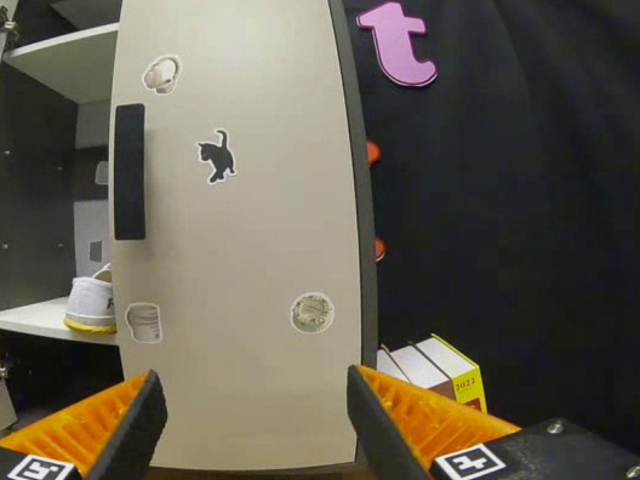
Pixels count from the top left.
what is distance of the spot at column 549, row 52 to the camera
Answer in inches.
=> 30.3 inches.
which one is more distant the spot at column 110, row 399 or the spot at column 62, row 258
=> The spot at column 62, row 258.
Along the viewing direction, how far away is the spot at column 483, row 283? Answer in inches.
=> 33.3 inches.
How much farther than the spot at column 307, row 316 is the spot at column 432, row 112 from the camera? Answer in inches.
=> 18.6 inches.
